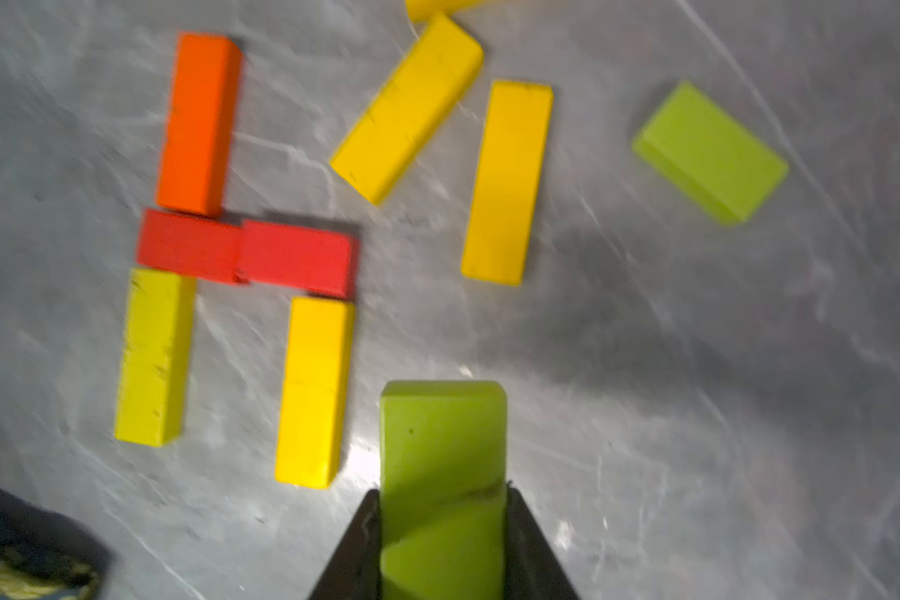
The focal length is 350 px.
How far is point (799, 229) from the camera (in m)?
0.171
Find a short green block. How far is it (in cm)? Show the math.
Location: (699, 148)
Endpoints: (656, 112), (764, 201)
Size in pixels = sqrt((764 - 656)**2 + (201 - 112)**2) = 140 px
Real size ~ 6.1 cm
Depth = focal length * real size / size in pixels = 350 * 6.1 / 140 = 15.2 cm
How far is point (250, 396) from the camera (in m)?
0.203
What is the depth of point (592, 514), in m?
0.181
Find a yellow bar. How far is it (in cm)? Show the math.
Location: (503, 206)
Endpoints: (477, 176), (537, 187)
Size in pixels = sqrt((537 - 477)**2 + (187 - 176)**2) = 61 px
Real size ~ 2.9 cm
Depth = focal length * real size / size in pixels = 350 * 2.9 / 61 = 16.6 cm
